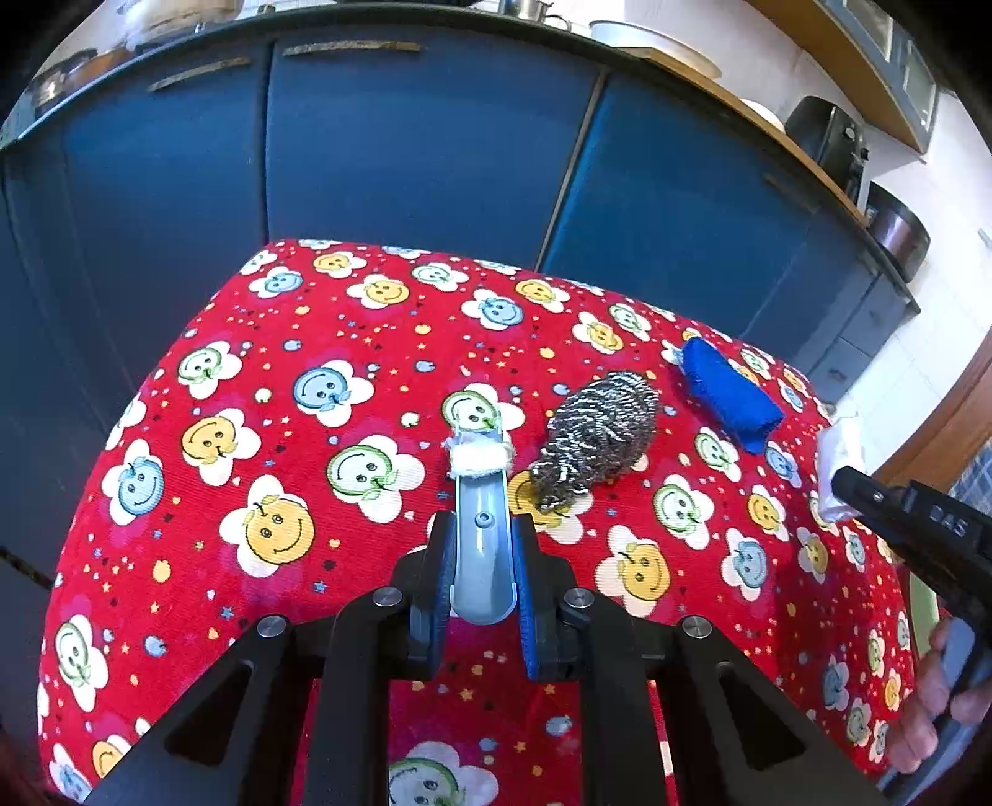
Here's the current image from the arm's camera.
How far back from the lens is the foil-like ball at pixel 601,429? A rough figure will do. 6 in.
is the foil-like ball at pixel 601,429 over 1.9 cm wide Yes.
